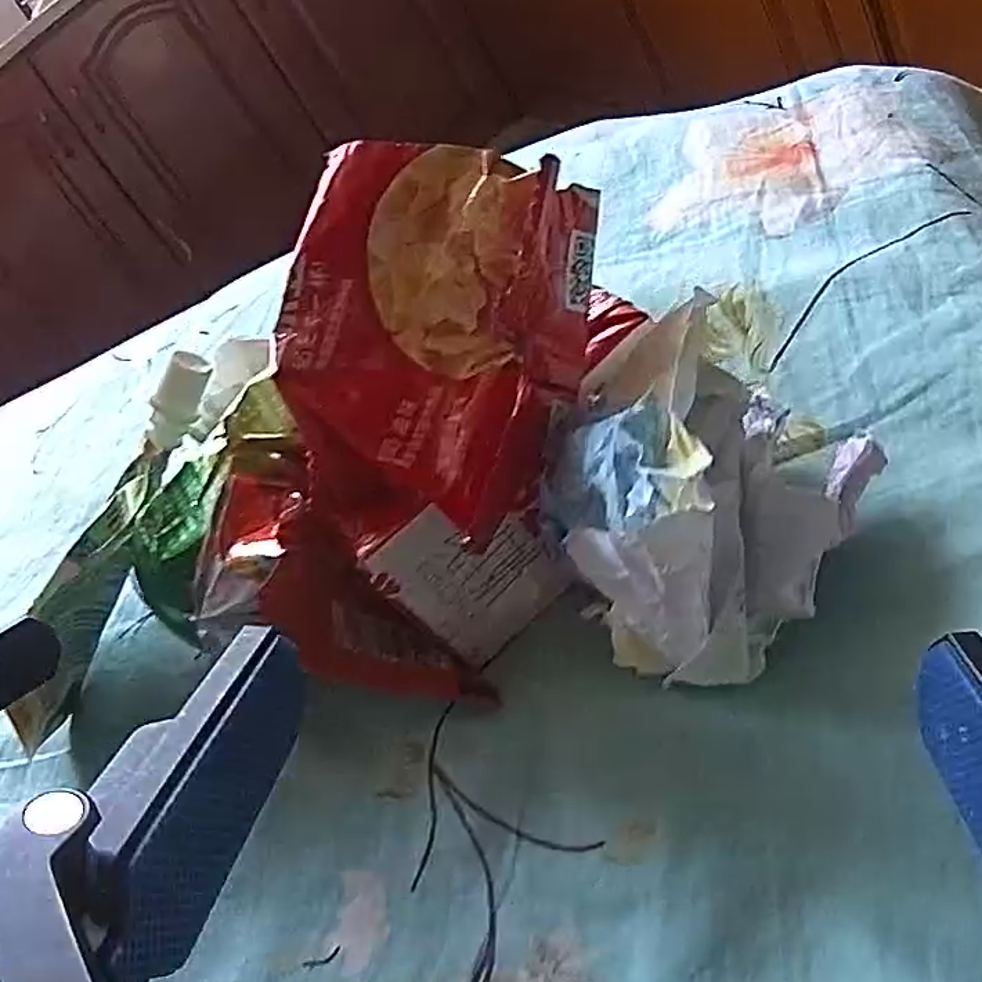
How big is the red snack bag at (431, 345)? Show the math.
Physical span ~ 7.1 cm
Edge pixels: (398, 490), (477, 149)
Span in pixels = sqrt((477 - 398)**2 + (490 - 149)**2) = 350 px
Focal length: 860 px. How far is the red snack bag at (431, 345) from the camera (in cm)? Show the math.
Distance = focal length * physical span / span in pixels = 860 * 7.1 / 350 = 17.4 cm
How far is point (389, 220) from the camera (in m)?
0.17
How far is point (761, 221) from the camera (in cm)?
27.5
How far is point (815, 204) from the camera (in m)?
0.27
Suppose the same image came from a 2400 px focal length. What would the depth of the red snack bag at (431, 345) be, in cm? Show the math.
Distance = focal length * physical span / span in pixels = 2400 * 7.1 / 350 = 48.7 cm
